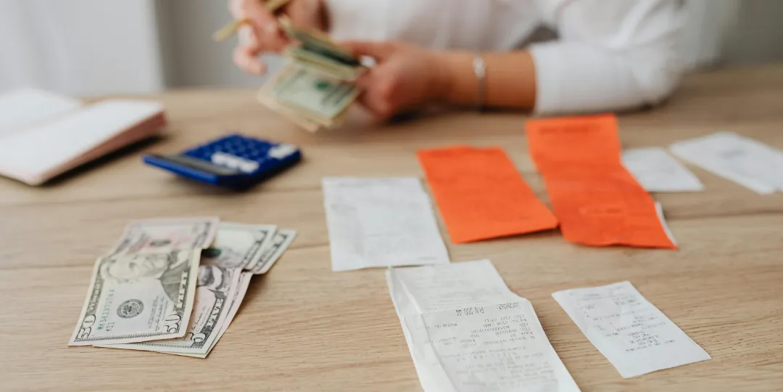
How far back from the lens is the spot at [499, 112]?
86 cm.
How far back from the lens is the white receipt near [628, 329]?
51 cm.
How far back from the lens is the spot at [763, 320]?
52 cm.
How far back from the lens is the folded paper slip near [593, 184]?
69 cm.
